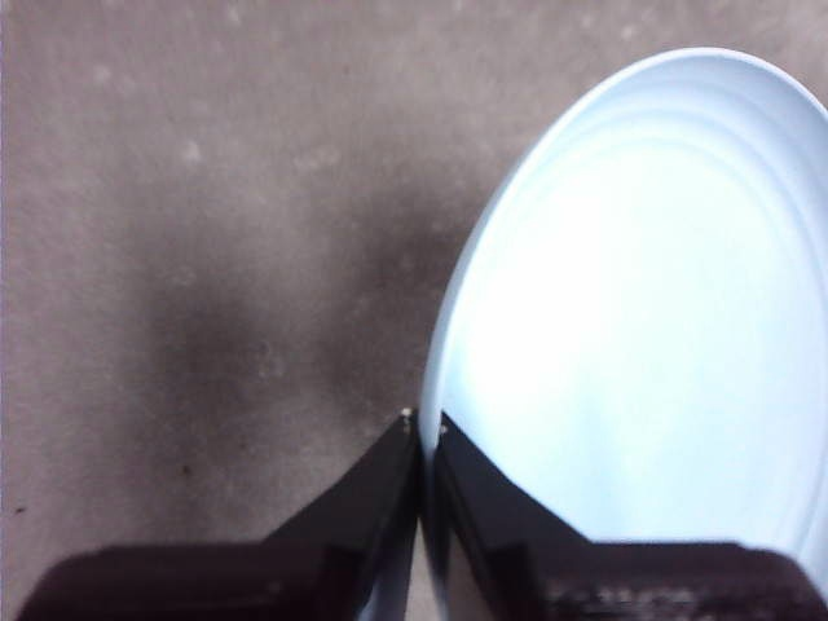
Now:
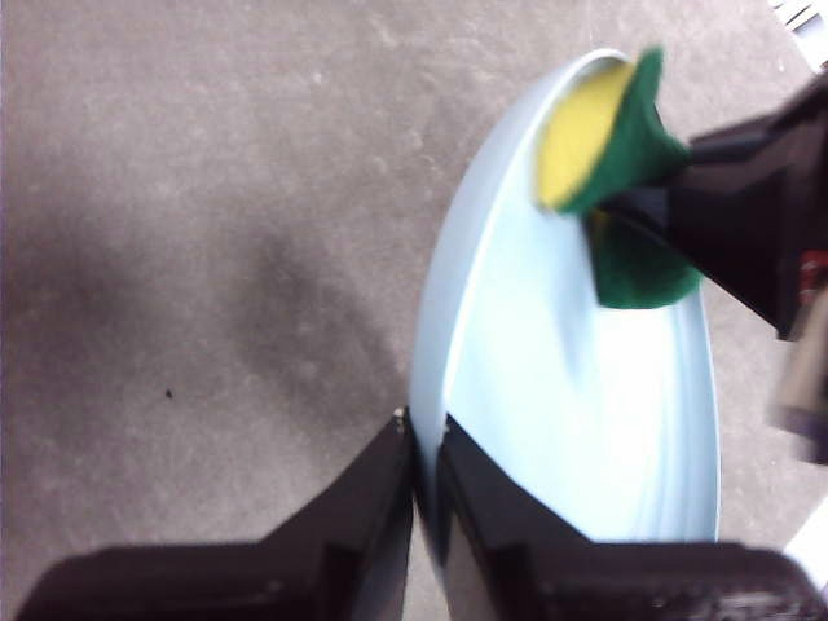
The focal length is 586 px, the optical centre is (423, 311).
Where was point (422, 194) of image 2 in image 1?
hidden
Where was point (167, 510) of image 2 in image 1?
hidden
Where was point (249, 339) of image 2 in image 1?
hidden
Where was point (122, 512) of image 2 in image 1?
hidden
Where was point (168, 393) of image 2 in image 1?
hidden
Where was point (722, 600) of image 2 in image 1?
on the gripper
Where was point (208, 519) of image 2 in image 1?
hidden
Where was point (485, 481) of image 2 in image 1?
on the gripper
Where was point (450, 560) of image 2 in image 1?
on the gripper
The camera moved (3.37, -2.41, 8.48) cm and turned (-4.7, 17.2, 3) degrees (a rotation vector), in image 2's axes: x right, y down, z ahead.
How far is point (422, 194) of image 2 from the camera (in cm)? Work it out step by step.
Match in image 1: hidden, so can't triangulate
Depth by eye ≈ 37.4 cm
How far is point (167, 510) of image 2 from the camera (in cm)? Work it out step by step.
Match in image 1: hidden, so can't triangulate
Depth by eye ≈ 24.2 cm
